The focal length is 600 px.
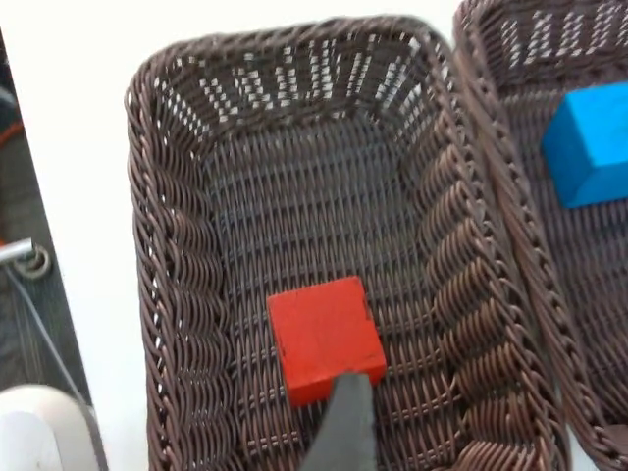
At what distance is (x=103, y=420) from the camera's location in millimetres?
340

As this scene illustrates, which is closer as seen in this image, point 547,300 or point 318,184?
point 547,300

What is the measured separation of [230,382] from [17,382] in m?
0.945

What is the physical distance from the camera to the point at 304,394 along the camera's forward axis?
299mm

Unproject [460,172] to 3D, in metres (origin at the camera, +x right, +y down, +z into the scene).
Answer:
(0.081, -0.044, 0.330)

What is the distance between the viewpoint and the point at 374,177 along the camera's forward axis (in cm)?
38.4

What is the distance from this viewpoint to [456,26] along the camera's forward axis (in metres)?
0.353

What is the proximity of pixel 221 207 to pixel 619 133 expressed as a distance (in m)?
0.233

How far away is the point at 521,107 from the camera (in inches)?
15.61

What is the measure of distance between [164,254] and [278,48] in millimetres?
142

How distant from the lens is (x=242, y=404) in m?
0.335

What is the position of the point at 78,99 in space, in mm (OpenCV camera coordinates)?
(-163, -106, 418)

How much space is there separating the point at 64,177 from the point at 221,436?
0.203 meters

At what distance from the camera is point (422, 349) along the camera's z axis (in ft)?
1.130

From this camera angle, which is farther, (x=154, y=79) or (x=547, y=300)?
(x=154, y=79)

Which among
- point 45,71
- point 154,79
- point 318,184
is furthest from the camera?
point 45,71

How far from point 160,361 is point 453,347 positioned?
6.27 inches

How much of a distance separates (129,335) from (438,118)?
0.734 ft

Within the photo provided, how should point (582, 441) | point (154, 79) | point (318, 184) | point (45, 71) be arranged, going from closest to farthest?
point (582, 441) → point (154, 79) → point (318, 184) → point (45, 71)

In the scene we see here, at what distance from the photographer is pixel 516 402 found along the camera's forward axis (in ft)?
0.967

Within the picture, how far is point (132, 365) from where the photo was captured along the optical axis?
13.82 inches

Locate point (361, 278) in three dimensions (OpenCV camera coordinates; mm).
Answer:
(30, 16, 362)

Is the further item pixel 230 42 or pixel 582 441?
pixel 230 42
